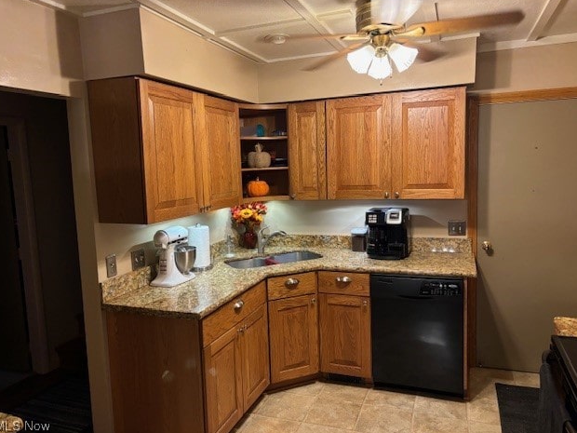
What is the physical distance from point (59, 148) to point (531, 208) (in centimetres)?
366

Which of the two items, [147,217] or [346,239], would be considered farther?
[346,239]

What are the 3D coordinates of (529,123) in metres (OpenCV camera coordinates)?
(1.71, -0.66, 3.15)

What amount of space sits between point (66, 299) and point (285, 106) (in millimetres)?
2391

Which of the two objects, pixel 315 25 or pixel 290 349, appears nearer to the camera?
pixel 315 25

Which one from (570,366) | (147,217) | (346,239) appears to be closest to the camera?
(570,366)

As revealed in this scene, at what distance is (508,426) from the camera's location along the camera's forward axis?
2.66 m

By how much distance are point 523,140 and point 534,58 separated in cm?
56

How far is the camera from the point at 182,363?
2.31m

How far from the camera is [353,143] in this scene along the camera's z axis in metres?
3.28

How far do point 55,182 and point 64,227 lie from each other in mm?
381

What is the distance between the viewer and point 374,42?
2.12 metres

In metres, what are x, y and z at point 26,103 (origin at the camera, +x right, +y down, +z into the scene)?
(-1.96, -0.84, 3.32)

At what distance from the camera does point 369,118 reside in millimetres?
3213

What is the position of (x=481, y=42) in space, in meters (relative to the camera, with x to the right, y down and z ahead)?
(1.35, -1.21, 3.09)

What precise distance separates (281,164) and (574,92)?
2.13 m

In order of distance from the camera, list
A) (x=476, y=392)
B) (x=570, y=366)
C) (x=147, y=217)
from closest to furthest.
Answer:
(x=570, y=366) < (x=147, y=217) < (x=476, y=392)

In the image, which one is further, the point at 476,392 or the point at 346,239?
the point at 346,239

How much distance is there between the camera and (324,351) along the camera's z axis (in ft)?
10.5

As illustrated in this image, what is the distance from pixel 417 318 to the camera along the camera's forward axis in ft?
9.54

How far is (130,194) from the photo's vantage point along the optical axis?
2.34m

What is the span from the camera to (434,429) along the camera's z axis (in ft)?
8.67

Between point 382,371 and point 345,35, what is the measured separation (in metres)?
2.19
